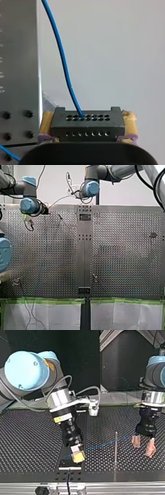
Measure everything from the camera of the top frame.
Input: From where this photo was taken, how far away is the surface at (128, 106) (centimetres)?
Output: 36.9 cm.
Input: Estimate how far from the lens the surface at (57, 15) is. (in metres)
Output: 0.329 m.
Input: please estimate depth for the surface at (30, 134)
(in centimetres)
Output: 29.5 cm.
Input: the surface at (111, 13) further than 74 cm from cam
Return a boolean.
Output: False
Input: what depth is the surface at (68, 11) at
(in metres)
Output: 0.333 m.
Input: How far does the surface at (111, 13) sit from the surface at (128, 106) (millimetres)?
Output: 163 mm.
